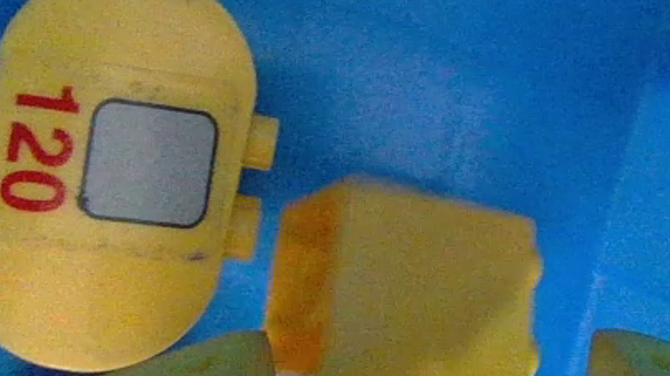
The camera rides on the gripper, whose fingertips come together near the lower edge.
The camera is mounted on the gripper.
In which direction and by how much should the end effector translate sideways to align with the yellow brick?
=> left: 0.4 centimetres
Project the fingertip-to-yellow brick vector onto the approach axis: how long is it?
1: 2.4 centimetres
2: 1.4 centimetres
3: 4.3 centimetres
=> 2: 1.4 centimetres
